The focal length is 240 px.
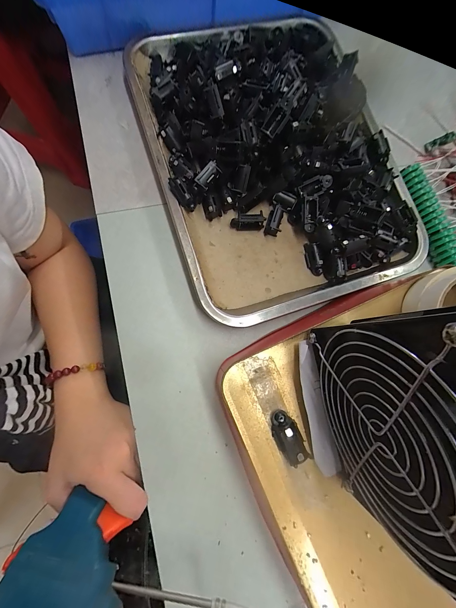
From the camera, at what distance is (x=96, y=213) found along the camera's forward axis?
0.840 ft

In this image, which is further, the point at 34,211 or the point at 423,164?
the point at 423,164

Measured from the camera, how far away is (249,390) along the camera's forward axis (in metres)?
0.181

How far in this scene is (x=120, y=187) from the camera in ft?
0.854

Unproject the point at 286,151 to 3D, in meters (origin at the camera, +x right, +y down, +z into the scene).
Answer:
(0.057, -0.148, 0.234)

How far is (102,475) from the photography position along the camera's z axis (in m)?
0.204

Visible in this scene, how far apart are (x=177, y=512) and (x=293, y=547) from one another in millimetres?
105

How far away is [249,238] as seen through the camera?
26.5 centimetres

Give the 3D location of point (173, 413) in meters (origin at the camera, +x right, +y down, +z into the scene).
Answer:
(-0.052, 0.104, 0.231)

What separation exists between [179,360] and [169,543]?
0.158m

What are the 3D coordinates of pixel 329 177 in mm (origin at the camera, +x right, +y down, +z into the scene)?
(104, -129, 246)

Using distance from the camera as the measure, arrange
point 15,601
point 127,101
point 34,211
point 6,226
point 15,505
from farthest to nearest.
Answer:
point 15,505, point 127,101, point 34,211, point 6,226, point 15,601

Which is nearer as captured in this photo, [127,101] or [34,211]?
[34,211]

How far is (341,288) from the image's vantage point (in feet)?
0.814

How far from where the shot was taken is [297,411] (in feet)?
0.600

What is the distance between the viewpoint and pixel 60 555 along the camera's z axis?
0.574 ft

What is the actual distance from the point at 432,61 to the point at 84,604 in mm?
657

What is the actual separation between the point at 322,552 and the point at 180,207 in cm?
30.4

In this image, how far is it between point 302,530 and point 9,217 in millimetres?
348

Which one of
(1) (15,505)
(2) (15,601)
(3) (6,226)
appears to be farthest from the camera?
(1) (15,505)

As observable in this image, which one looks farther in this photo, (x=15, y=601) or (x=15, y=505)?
(x=15, y=505)

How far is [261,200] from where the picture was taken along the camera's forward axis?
0.868ft

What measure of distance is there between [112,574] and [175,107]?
404 millimetres
